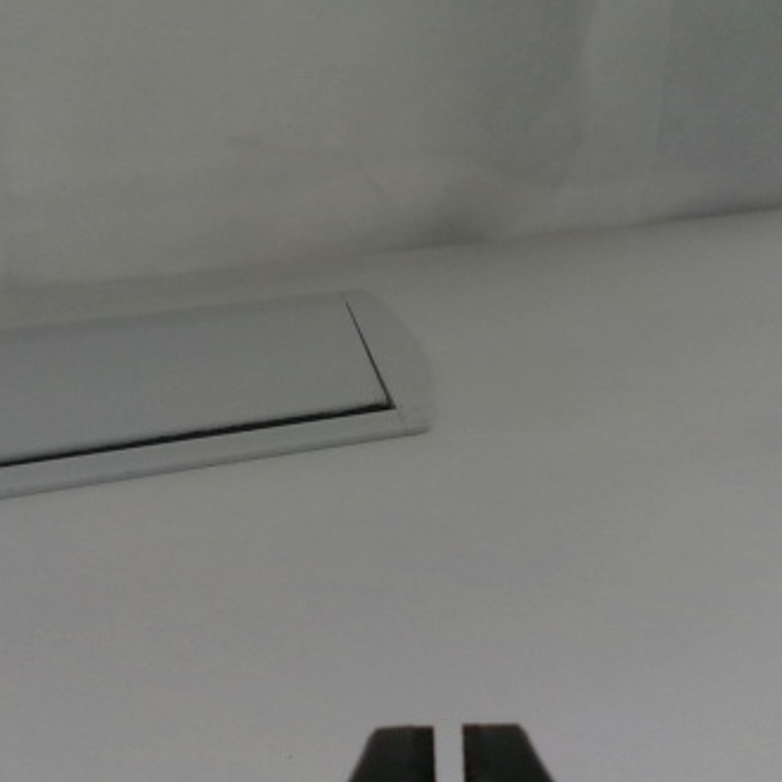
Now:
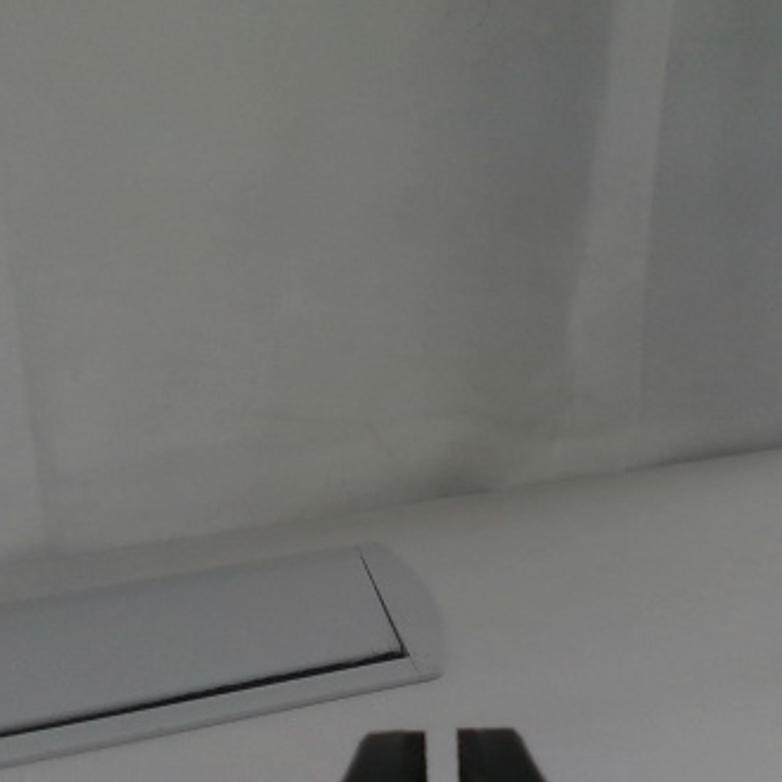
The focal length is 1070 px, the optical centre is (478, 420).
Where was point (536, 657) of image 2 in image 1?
[532, 414]
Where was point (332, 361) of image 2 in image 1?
[317, 82]
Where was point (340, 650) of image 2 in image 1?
[322, 399]
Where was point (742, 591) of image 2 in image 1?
[755, 354]
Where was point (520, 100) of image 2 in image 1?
out of view
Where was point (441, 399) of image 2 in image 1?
[438, 133]
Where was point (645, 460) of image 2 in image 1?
[656, 214]
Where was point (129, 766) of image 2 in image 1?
[96, 509]
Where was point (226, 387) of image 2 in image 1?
[196, 106]
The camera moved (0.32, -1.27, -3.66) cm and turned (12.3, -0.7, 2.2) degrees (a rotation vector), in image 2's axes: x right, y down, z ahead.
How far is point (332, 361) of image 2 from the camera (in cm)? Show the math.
Same point in image 1: (317, 82)
Lens distortion: small
Without the rotation = (317, 82) rotated by (-12.3, 0.7, -2.2) degrees = (329, 328)
Disparity in y = 328 - 361 = -33 px
Pixels from centre = 328 - 420 = -92 px
Depth = (focal length × move down - pixels from centre × move ahead) / disparity = (1070 × (-1.27) - (-92) × (-3.66)) / (-33) = (-1358.9 - 336.72) / (-33) = -1695.62 / (-33) = 51.4 cm
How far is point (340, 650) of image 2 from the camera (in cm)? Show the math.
Same point in image 1: (322, 399)
Lens distortion: small
Without the rotation = (322, 399) rotated by (-12.3, 0.7, -2.2) degrees = (336, 637)
Disparity in y = 637 - 650 = -13 px
Pixels from centre = 637 - 420 = 217 px
Depth = (focal length × move down - pixels from centre × move ahead) / disparity = (1070 × (-1.27) - 217 × (-3.66)) / (-13) = (-1358.9 - (-794.22)) / (-13) = -564.68 / (-13) = 43.4 cm
